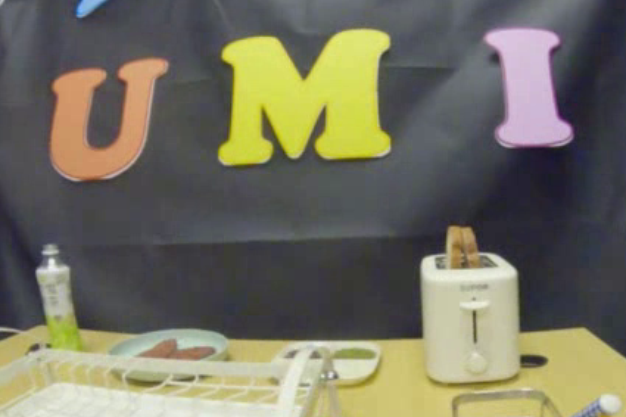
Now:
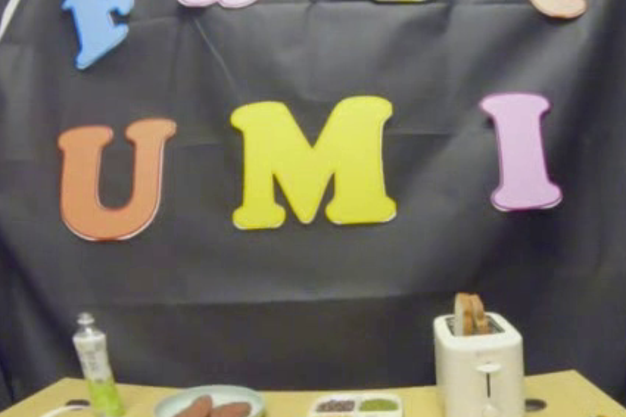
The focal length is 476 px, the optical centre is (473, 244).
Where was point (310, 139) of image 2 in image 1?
[301, 72]
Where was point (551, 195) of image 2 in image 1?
[561, 132]
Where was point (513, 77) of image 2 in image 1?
[521, 14]
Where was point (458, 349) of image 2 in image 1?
[442, 283]
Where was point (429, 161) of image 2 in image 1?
[428, 95]
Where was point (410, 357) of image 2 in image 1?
[400, 305]
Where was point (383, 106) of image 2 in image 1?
[380, 39]
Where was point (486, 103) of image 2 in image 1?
[491, 38]
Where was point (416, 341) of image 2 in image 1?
[406, 286]
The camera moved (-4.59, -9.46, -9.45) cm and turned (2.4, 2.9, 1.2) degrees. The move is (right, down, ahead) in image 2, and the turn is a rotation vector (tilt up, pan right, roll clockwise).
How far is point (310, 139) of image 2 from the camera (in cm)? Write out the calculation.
Match in image 1: (301, 72)
Lens distortion: too large to triangulate
Estimated depth: about 95.0 cm
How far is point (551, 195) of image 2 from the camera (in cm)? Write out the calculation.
Match in image 1: (561, 132)
Lens distortion: too large to triangulate
Estimated depth: about 106.3 cm
